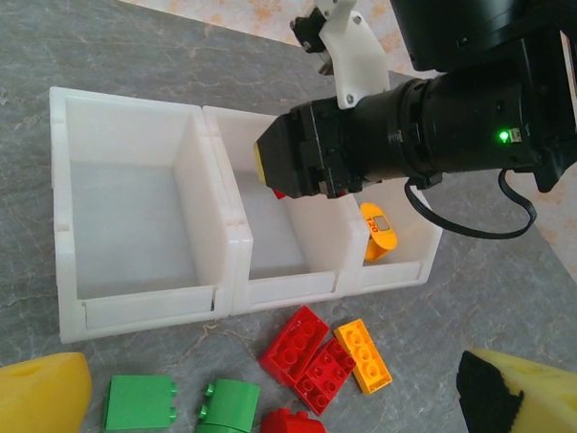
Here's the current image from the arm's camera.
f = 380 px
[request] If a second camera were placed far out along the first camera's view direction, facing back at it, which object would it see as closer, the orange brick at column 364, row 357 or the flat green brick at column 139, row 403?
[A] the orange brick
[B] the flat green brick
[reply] A
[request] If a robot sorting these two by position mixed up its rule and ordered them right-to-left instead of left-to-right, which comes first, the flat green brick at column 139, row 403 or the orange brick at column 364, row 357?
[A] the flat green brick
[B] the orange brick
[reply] B
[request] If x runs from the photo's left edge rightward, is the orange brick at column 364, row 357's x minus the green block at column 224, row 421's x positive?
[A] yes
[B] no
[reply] A
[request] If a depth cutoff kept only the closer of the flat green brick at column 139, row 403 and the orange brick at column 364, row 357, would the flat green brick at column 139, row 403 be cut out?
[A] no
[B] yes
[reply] A
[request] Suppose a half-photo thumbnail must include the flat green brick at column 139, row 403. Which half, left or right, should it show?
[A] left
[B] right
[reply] A
